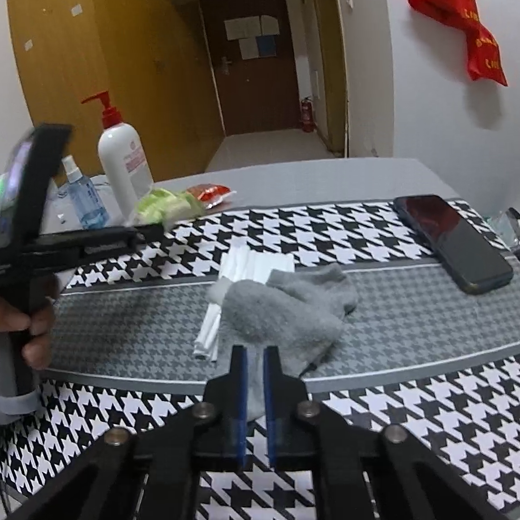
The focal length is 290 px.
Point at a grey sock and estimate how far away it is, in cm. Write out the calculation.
Pixel: (286, 317)
Edge pixels: (235, 282), (313, 364)
Size in pixels = √((313 - 235)² + (364 - 282)²) = 113 px
Actual size ≈ 7.7 cm
Depth = focal length · actual size / size in pixels = 290 · 7.7 / 113 = 19.8 cm
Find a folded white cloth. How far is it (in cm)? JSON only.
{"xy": [253, 261], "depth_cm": 26.7}
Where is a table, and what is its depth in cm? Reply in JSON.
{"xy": [440, 382], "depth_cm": 15.8}
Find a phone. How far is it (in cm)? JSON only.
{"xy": [454, 243], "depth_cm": 24.0}
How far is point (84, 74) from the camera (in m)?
0.94
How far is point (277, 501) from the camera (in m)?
0.12
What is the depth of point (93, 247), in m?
0.17
